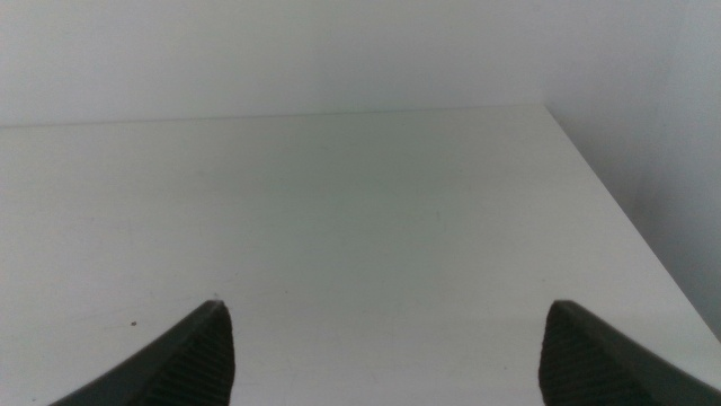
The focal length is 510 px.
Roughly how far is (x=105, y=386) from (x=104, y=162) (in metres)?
0.51

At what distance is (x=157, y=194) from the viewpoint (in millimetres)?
483

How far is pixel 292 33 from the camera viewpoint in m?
0.59

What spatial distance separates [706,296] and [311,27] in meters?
0.53

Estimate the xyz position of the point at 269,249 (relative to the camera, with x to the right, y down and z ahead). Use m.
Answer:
(-0.073, 0.038, 0.411)

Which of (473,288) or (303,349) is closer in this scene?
(303,349)

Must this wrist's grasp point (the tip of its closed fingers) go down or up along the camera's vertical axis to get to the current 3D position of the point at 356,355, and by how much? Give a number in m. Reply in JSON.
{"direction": "down", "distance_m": 0.064}

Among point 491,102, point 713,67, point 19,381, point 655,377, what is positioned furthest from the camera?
point 491,102

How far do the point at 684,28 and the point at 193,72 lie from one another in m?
0.57

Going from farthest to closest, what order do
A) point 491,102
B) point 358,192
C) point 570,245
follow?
point 491,102 > point 358,192 > point 570,245

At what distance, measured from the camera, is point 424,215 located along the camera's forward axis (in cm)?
44.7

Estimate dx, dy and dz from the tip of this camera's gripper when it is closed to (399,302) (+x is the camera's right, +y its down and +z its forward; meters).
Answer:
(0.021, 0.039, 0.239)

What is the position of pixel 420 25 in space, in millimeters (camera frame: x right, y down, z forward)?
(70, -204, 589)

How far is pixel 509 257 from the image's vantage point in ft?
1.30

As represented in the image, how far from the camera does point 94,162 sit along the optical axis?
20.99 inches

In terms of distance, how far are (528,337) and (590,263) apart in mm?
98

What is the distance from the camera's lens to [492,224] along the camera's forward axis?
1.421ft

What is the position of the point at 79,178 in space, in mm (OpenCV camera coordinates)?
(-278, -23, 507)

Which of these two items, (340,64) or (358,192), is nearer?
(358,192)

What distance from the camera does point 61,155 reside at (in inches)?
21.54

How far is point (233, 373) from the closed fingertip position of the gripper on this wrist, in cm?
3.7

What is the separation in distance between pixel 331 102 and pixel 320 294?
333mm

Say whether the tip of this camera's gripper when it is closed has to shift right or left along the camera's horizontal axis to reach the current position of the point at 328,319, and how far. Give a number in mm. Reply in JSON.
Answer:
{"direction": "left", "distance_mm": 28}

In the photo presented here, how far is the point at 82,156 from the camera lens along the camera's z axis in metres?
0.55

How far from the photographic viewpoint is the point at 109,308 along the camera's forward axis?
1.171ft

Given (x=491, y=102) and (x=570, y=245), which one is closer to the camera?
(x=570, y=245)
